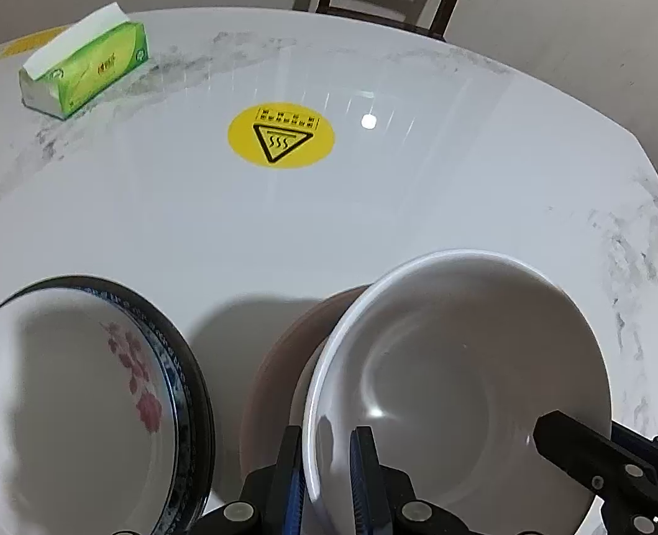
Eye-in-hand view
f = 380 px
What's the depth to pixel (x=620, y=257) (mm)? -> around 365 millimetres
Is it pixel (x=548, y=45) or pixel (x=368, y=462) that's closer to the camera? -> pixel (x=368, y=462)
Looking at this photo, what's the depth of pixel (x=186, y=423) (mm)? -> around 174 millimetres
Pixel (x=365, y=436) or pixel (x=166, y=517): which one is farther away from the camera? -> pixel (x=166, y=517)
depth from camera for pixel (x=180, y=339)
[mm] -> around 204 millimetres
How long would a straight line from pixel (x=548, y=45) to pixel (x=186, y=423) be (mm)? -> around 1447 millimetres
